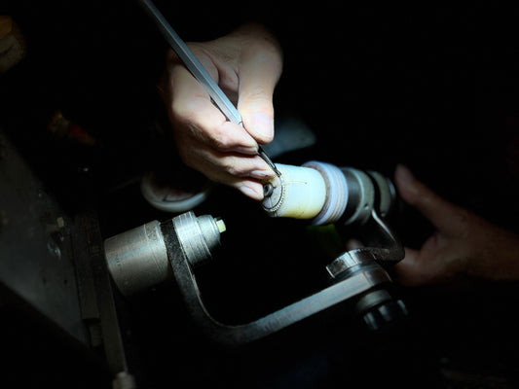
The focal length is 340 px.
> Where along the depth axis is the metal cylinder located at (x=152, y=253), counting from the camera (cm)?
~21.4 cm.
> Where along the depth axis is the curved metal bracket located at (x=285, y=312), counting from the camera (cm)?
~19.2 cm.
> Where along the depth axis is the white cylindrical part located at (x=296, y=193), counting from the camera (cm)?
~23.8 cm.
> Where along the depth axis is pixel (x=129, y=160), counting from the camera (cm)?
~33.5 cm.
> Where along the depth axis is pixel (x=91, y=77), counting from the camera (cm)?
~30.4 cm.
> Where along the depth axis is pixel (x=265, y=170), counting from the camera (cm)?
~23.5 cm.
